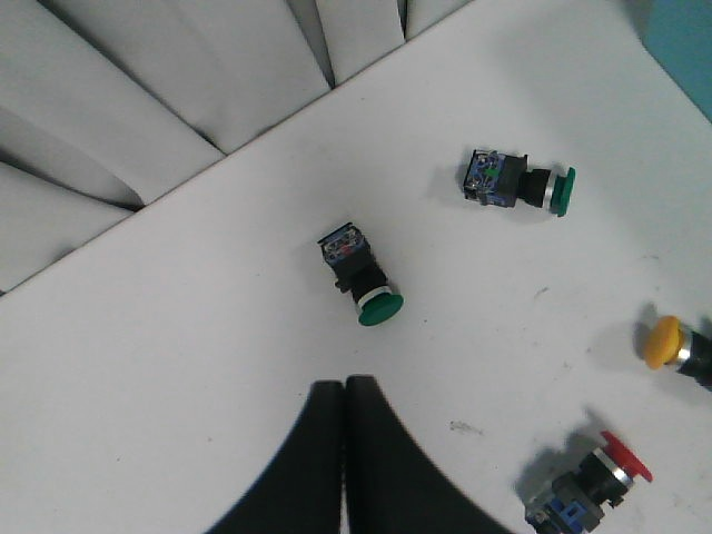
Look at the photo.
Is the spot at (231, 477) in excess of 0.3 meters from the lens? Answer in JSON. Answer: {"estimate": true}
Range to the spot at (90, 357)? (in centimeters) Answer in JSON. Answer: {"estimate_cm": 46.9}
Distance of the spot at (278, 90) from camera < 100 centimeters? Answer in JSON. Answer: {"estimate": true}
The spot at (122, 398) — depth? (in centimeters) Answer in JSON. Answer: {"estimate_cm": 45.5}
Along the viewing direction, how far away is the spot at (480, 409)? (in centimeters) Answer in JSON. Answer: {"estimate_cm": 39.7}
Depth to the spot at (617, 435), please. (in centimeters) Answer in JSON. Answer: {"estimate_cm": 38.1}
